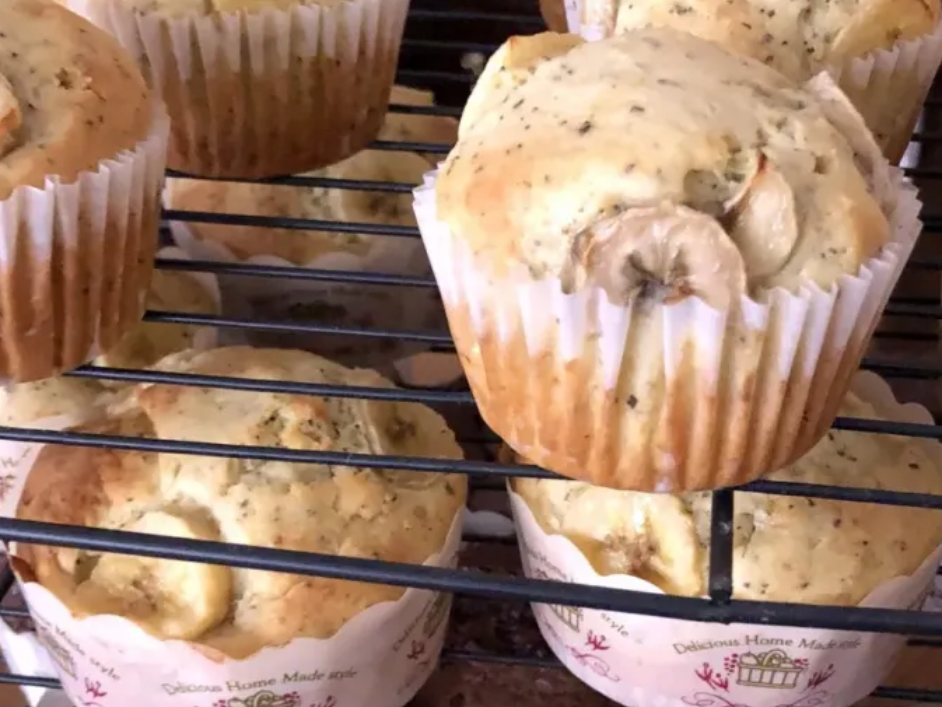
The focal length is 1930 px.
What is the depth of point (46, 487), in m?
0.340
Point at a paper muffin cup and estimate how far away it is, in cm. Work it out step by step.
Location: (673, 354)
Opposite edges: (464, 363), (858, 363)
Size in pixels = 858 - 464 = 394 px
Real size ≈ 5.9 cm
Distance = focal length * real size / size in pixels = 1930 * 5.9 / 394 = 28.9 cm
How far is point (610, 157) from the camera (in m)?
0.273
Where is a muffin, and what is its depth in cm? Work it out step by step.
Location: (658, 256)
Opposite edges: (448, 160), (864, 349)
Size in pixels = sqrt((864 - 448)^2 + (349 - 160)^2) = 457 px
Real size ≈ 6.7 cm
Distance = focal length * real size / size in pixels = 1930 * 6.7 / 457 = 28.3 cm
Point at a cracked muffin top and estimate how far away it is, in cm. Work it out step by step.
Location: (662, 172)
Opposite edges: (452, 151), (889, 198)
Size in pixels = sqrt((889 - 452)^2 + (198 - 151)^2) = 440 px
Real size ≈ 6.3 cm
Distance = focal length * real size / size in pixels = 1930 * 6.3 / 440 = 27.6 cm
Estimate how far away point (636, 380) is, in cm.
28.6
